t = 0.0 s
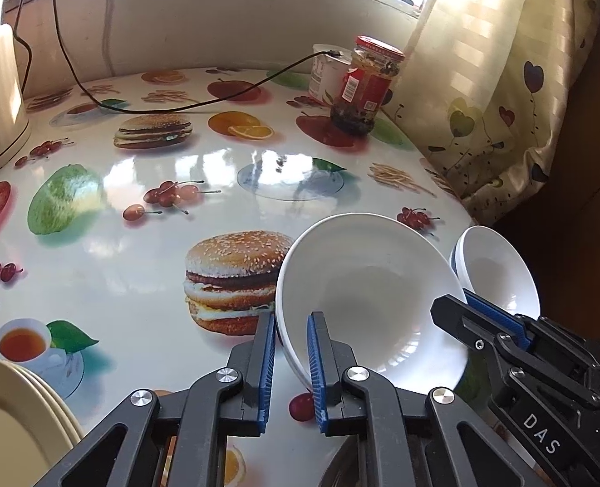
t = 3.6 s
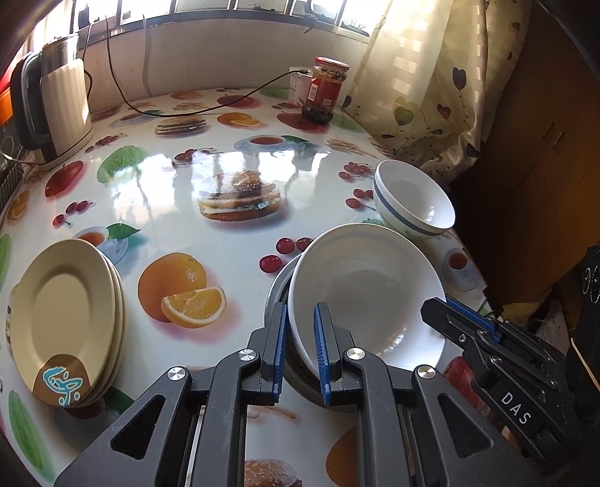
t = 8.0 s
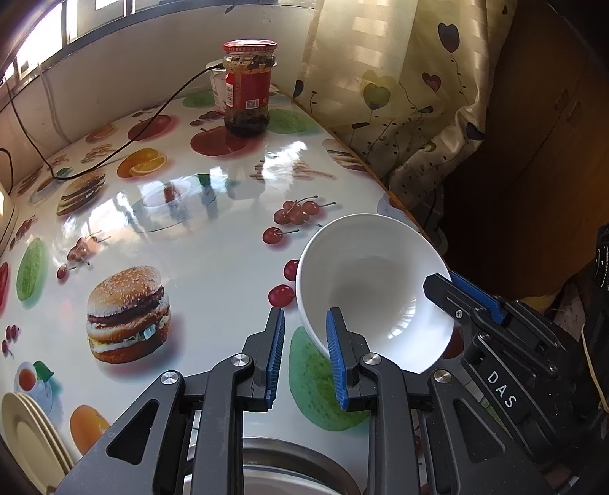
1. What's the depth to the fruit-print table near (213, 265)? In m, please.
0.187
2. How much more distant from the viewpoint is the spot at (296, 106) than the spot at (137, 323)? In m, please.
0.213
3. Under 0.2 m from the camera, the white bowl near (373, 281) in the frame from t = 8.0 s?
yes
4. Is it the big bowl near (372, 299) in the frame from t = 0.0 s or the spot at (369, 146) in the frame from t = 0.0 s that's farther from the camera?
spot at (369, 146) in the frame from t = 0.0 s
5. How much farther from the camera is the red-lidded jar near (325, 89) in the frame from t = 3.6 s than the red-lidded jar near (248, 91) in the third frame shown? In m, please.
0.115
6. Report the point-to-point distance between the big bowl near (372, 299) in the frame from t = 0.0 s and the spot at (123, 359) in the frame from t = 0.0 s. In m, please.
0.160
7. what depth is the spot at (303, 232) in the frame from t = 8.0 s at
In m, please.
0.216
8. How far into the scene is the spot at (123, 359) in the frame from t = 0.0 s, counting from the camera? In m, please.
0.136
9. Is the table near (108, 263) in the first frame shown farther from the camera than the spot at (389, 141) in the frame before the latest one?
no
